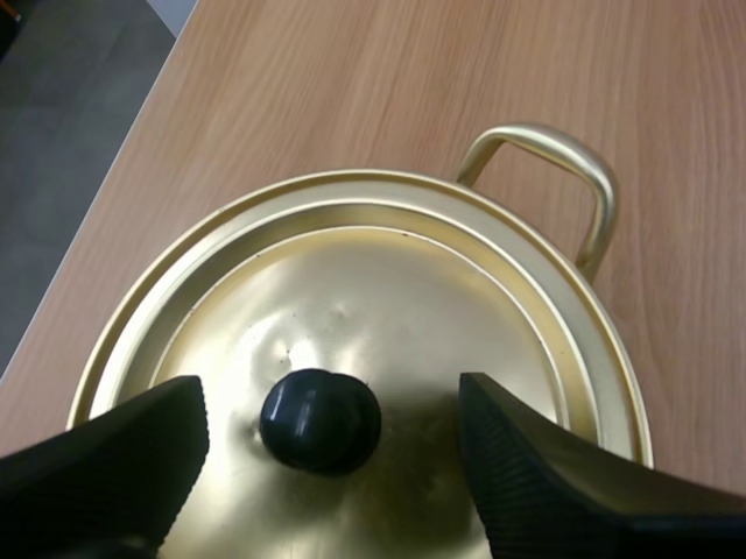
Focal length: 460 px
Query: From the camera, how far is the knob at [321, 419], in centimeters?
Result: Roughly 10.6 centimeters.
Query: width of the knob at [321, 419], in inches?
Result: Best guess: 1.3 inches.
